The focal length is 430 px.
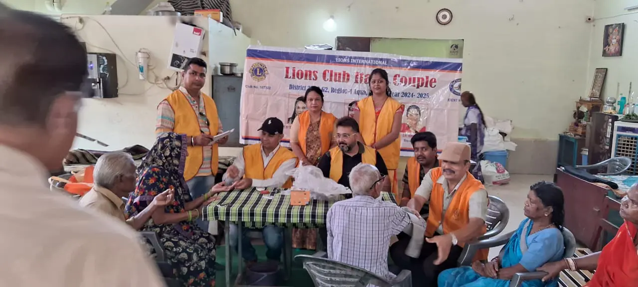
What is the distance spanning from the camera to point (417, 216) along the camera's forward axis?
2.62 m

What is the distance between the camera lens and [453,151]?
2.62m

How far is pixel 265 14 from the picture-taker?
7062mm

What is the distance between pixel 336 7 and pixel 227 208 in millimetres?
5224

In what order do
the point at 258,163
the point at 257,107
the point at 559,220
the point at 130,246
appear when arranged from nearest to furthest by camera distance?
the point at 130,246
the point at 559,220
the point at 258,163
the point at 257,107

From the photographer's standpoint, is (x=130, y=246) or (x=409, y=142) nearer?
(x=130, y=246)

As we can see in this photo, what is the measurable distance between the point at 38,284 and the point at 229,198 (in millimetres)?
2398

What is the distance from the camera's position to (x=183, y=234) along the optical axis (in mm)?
2664

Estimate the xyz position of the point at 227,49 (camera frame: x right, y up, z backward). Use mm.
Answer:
(-1196, 1236, -5605)

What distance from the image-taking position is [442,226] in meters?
2.76

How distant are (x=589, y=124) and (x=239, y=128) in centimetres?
474

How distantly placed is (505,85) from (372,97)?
420 cm

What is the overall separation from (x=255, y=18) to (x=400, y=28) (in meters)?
2.39

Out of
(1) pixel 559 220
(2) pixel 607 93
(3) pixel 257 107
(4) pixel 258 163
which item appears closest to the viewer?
(1) pixel 559 220

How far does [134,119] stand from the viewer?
507 cm

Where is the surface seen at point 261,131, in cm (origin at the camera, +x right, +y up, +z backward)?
(-44, 9, -333)

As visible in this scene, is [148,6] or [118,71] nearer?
[118,71]

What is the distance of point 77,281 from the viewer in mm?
470

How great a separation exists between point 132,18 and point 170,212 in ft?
10.2

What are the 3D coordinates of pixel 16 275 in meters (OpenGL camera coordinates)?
(-0.31, -0.14, -0.45)

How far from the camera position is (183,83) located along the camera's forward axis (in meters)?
3.35

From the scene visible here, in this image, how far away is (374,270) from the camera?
226 centimetres
